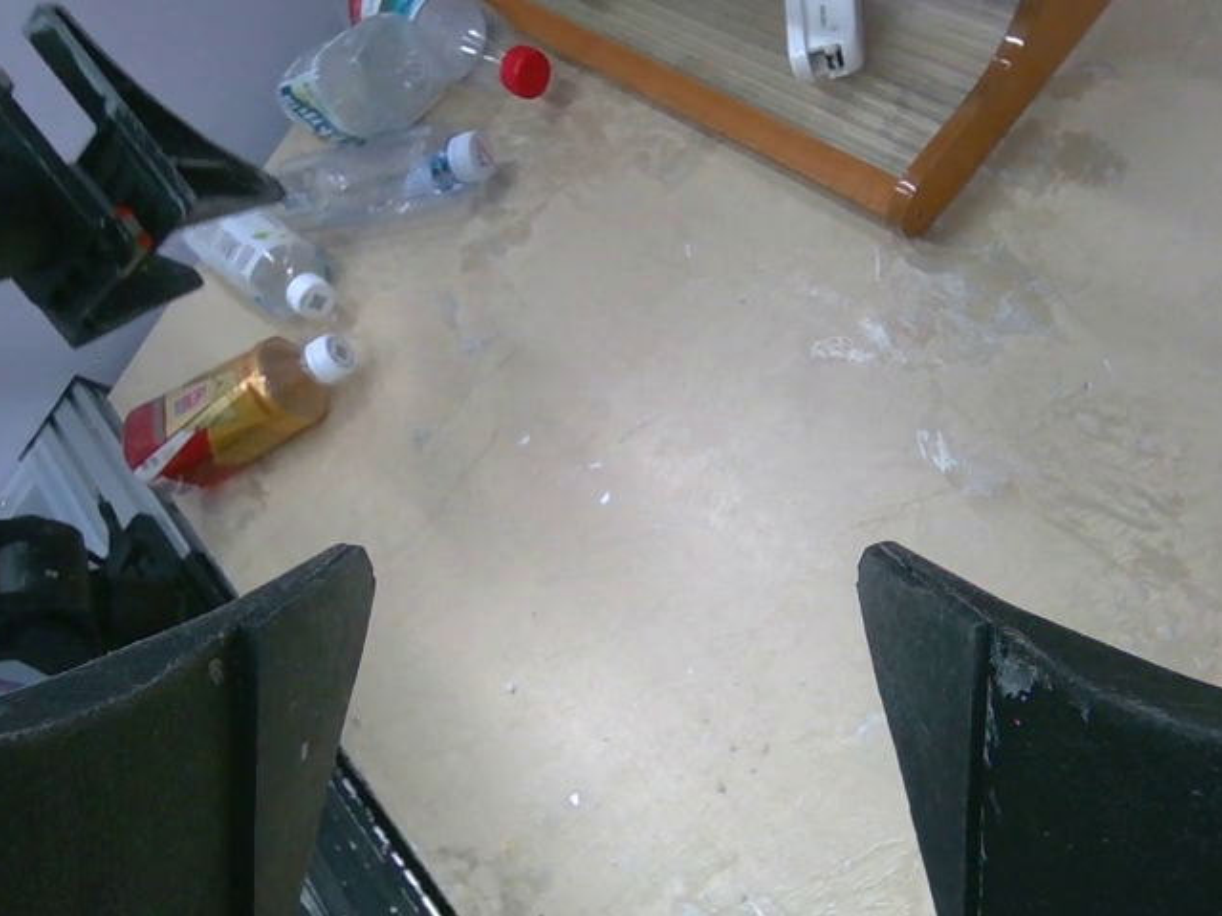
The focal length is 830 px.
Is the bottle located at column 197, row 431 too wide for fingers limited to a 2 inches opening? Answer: Yes
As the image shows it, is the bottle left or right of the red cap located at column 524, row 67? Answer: Left
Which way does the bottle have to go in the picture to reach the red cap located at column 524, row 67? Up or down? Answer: Up
